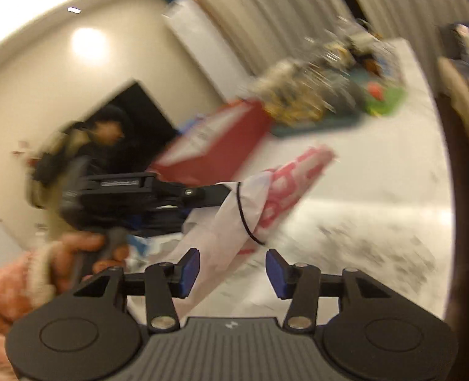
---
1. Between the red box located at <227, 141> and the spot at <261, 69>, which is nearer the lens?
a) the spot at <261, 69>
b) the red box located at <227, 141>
b
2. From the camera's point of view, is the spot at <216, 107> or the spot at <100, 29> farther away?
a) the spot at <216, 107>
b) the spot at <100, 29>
a
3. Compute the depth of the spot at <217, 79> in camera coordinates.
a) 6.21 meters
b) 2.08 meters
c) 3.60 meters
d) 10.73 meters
b
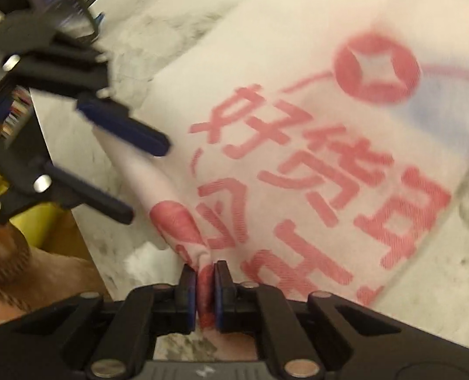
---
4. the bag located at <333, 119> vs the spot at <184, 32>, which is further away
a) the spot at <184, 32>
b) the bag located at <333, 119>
a
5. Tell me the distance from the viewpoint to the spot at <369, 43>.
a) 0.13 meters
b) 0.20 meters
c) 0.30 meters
b
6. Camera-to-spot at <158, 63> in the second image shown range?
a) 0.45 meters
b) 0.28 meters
b
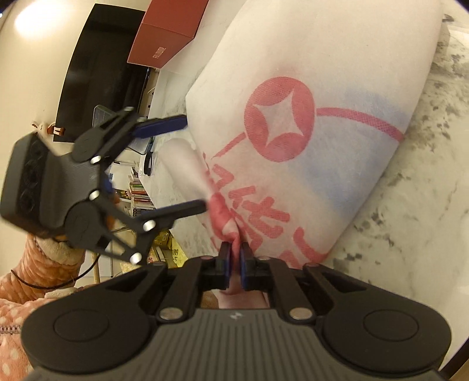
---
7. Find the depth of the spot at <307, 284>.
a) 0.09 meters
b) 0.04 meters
a
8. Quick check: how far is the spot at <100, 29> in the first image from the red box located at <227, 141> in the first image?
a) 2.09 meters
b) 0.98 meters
a
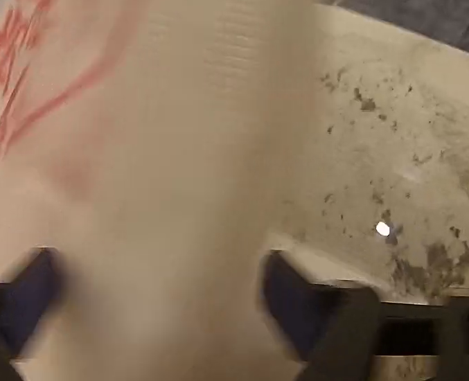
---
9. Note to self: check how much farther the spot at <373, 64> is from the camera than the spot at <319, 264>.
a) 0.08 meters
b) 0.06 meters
a
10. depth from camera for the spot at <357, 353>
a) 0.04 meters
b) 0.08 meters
b
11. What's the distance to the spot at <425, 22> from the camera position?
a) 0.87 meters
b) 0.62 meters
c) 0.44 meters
a
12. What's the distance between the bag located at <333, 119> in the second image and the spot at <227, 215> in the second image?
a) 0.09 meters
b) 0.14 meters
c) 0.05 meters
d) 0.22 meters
a
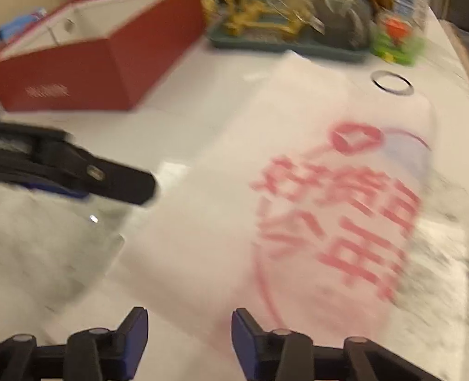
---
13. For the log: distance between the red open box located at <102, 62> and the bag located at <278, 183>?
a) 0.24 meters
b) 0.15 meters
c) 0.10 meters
a
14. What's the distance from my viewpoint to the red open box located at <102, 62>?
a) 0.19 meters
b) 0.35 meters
b
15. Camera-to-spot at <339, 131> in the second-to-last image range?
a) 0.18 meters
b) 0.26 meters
b
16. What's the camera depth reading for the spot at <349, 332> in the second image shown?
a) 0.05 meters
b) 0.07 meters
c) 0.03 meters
b
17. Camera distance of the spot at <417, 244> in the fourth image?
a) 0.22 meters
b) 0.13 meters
a
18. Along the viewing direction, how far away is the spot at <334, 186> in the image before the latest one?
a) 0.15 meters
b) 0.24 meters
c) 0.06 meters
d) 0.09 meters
b
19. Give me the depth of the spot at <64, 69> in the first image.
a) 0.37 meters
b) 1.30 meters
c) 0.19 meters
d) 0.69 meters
b
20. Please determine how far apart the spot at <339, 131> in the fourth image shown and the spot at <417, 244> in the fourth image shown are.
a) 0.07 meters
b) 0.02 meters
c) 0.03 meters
a
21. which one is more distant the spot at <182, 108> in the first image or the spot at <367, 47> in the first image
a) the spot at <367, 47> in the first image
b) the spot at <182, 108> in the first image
b
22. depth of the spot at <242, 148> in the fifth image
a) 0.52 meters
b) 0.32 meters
b
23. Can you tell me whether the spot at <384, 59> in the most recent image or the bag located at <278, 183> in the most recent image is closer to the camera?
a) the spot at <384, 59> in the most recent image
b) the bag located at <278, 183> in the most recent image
b
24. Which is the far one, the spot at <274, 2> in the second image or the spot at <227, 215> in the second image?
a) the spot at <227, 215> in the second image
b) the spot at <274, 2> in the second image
b
